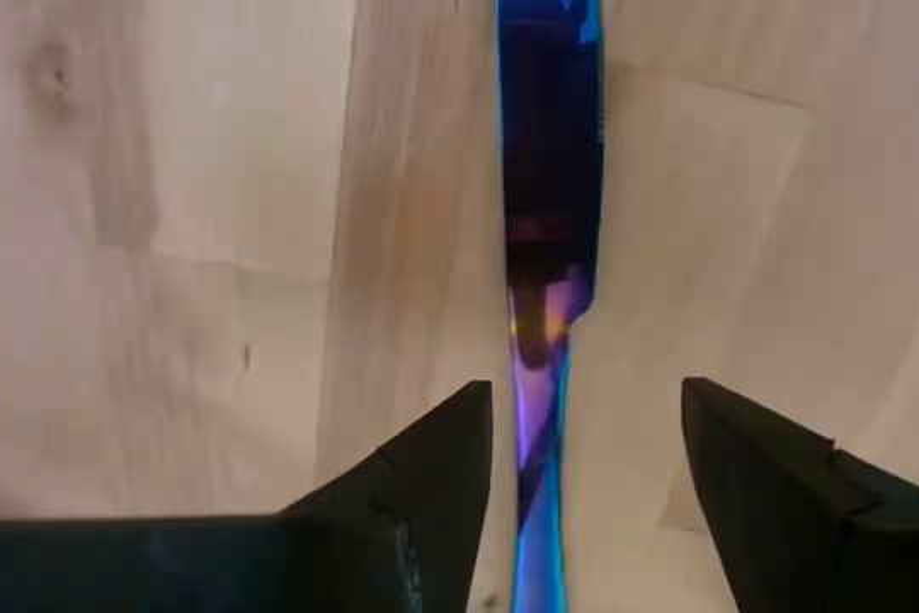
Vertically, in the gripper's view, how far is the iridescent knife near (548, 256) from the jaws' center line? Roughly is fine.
You need 3cm up.
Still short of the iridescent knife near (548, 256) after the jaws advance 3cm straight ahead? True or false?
False
